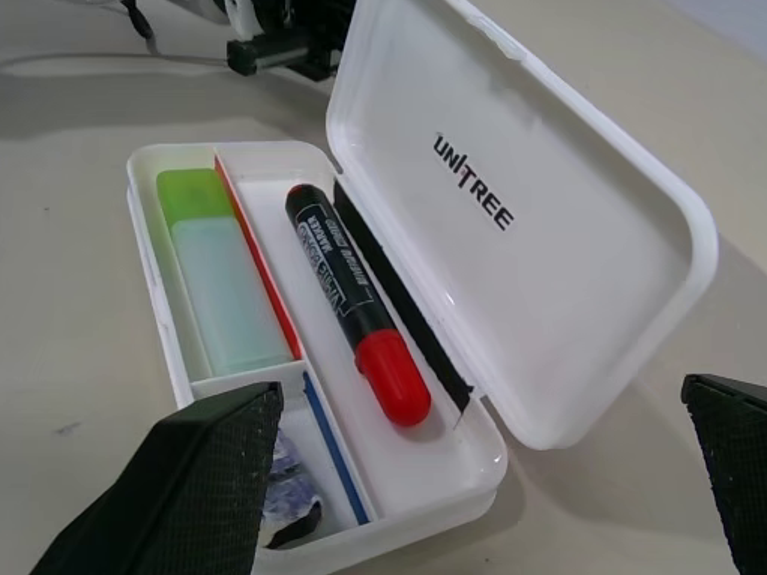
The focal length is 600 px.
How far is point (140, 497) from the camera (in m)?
0.06
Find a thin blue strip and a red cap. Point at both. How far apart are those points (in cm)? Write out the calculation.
Thin blue strip: pixel (311, 389), depth ~ 20.4 cm
Red cap: pixel (383, 359), depth ~ 20.5 cm
Offset in the image plane ~ 2.7 cm
Depth offset = 20.5 - 20.4 = 0.1 cm
Total distance = sqrt(offset in the image plane**2 + depth offset**2) = sqrt(2.7**2 + 0.1**2) = 2.7 cm
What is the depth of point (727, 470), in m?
0.09
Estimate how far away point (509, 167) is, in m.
0.20
